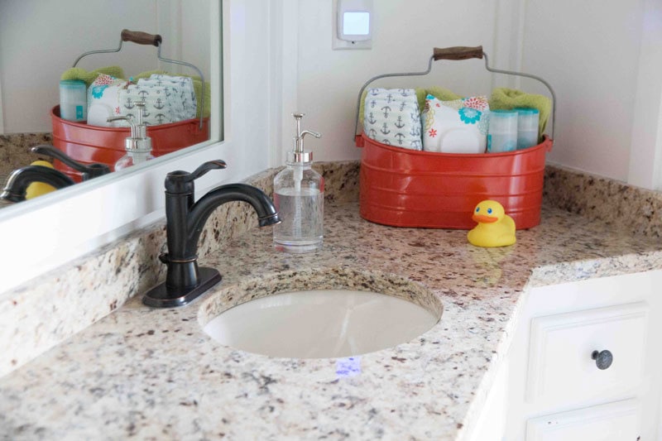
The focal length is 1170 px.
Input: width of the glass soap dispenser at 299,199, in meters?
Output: 0.078 m
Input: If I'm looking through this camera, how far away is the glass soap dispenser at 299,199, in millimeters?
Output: 1834 mm
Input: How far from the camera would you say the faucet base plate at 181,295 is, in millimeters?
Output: 1558 mm
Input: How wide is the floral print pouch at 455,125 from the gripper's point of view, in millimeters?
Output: 110 mm
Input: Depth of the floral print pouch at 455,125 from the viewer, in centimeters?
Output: 194.7 cm
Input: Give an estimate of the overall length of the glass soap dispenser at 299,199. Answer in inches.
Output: 8.5 in
